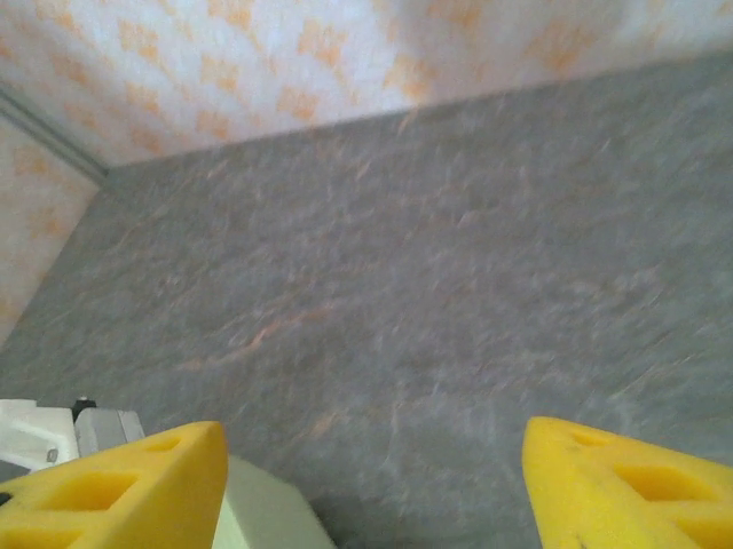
how far apart the surface at column 159, row 116 and the surface at column 659, row 182
No need to be exact.

roughly 59 cm

What's the straight distance from the surface at column 692, row 93 over to the surface at column 422, row 516? No need to be exact.

roughly 38 cm

The surface at column 375, row 486 and the surface at column 52, row 125: distance? No need to be exact.

roughly 71 cm

